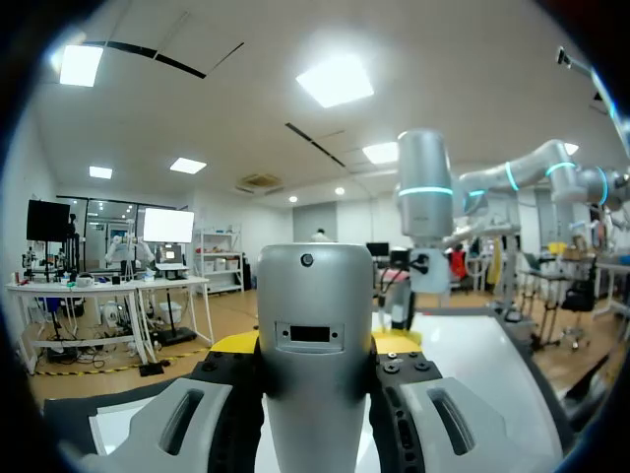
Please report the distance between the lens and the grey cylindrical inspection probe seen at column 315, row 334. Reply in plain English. The depth is 0.07 meters.
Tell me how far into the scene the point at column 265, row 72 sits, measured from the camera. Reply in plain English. Roughly 1.42 meters from the viewpoint.
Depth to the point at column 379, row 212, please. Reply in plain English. Close to 5.38 meters.
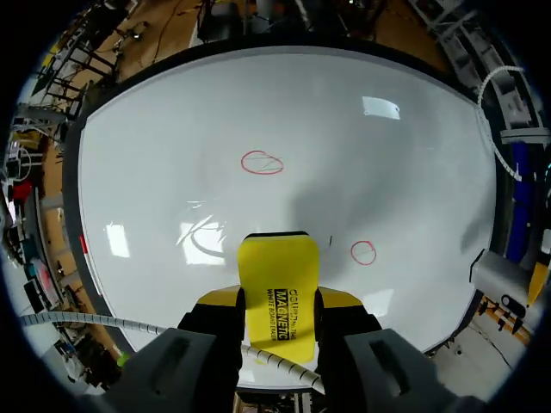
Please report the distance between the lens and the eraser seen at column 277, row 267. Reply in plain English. The depth is 0.10 meters.
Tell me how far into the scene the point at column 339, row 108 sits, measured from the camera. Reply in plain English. Roughly 0.17 meters from the viewpoint.
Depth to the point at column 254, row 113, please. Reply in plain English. Close to 0.17 meters.
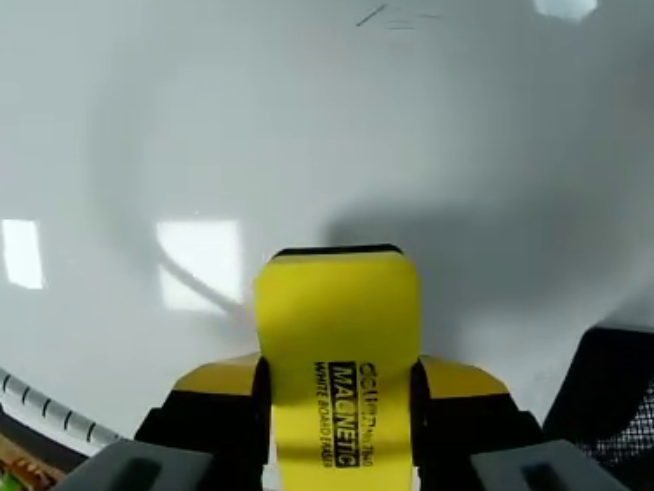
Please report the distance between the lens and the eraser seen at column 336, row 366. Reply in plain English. The depth is 0.10 meters.
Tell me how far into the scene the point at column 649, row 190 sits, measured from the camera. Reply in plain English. Roughly 0.14 meters from the viewpoint.
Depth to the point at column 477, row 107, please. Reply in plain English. Close to 0.14 meters.
